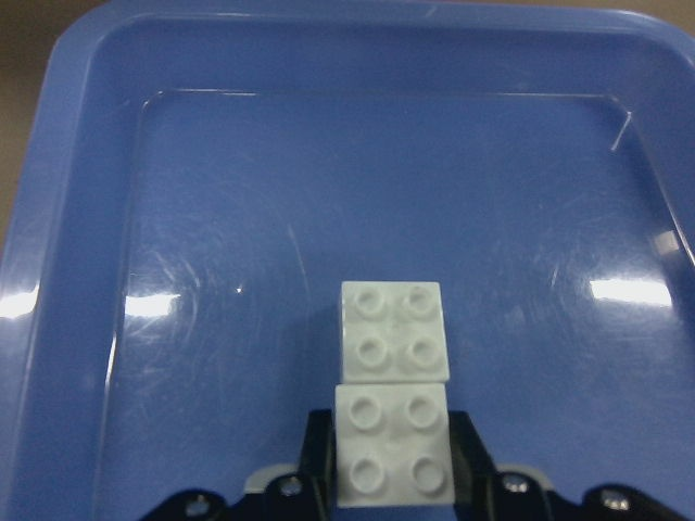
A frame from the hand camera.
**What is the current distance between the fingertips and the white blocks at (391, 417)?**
The straight-line distance between the gripper tips and the white blocks at (391, 417) is 2.2 cm.

